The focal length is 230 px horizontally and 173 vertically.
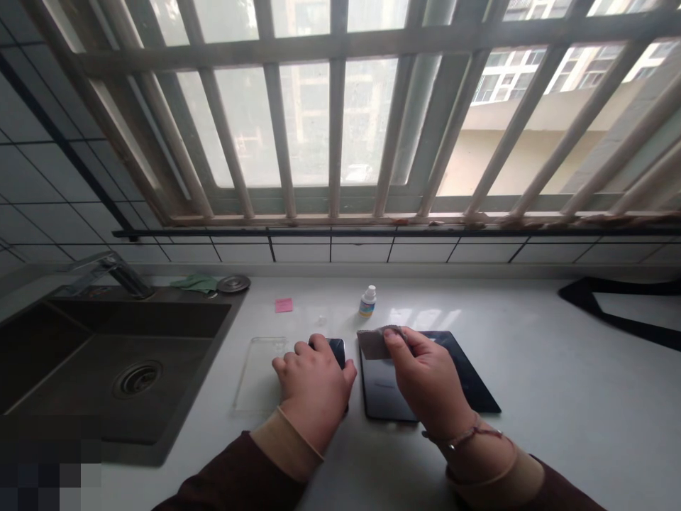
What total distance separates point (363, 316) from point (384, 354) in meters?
0.172

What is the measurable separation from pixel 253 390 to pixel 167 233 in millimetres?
499

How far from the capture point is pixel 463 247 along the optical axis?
0.613m

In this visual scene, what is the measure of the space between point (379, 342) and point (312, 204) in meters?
0.382

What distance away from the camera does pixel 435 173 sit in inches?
18.66

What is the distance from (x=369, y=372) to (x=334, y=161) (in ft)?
1.678

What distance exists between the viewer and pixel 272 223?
20.74 inches

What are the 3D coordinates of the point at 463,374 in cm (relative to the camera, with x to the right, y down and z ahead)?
(19.8, 26.1, 40.4)

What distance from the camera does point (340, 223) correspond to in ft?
1.736

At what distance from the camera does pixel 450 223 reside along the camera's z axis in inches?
21.46

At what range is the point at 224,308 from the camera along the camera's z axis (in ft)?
1.703

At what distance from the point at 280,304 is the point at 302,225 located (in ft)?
0.842

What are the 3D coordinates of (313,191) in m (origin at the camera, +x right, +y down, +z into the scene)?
(-0.061, -0.185, 0.493)

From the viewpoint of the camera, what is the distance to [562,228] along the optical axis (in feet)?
1.859

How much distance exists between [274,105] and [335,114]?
0.342 feet

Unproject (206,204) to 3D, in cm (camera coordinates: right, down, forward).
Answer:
(-31.3, -16.1, 49.4)

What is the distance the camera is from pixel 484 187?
504 mm

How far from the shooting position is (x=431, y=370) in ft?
0.890
